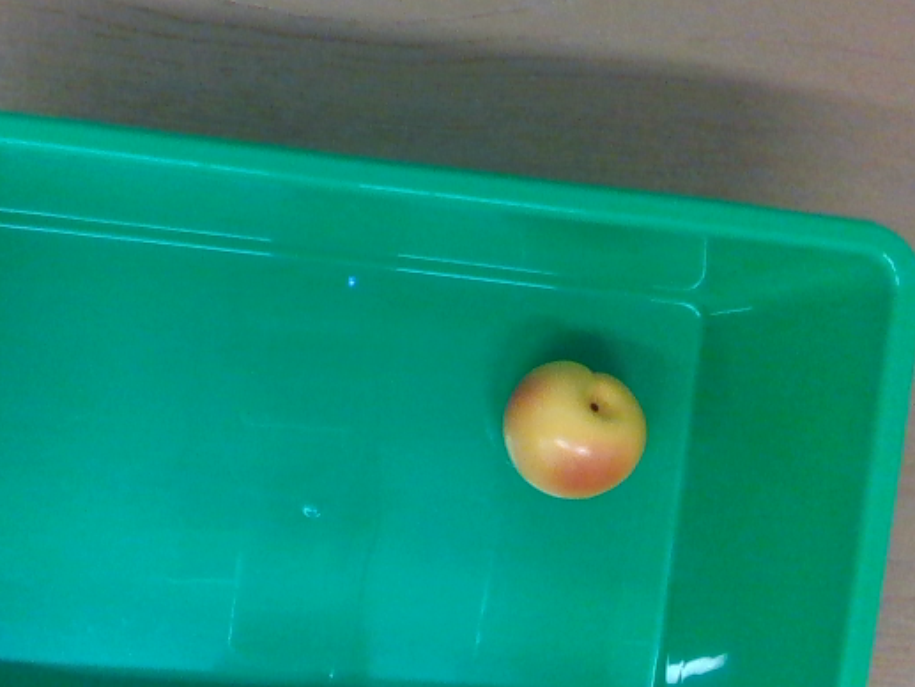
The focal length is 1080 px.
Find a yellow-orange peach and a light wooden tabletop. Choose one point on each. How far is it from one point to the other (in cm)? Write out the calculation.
Yellow-orange peach: at (574, 429), depth ≈ 45.4 cm
Light wooden tabletop: at (384, 7), depth ≈ 48.9 cm
Gap across the image ≈ 20.4 cm
Depth gap = 48.9 - 45.4 = 3.5 cm
Total distance = sqrt(gap across the image^2 + depth gap^2) = sqrt(20.4^2 + 3.5^2) = 20.7 cm
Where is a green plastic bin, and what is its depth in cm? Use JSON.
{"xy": [331, 167], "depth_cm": 36.6}
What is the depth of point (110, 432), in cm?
49.4
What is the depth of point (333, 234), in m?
0.463
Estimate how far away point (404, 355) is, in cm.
50.2
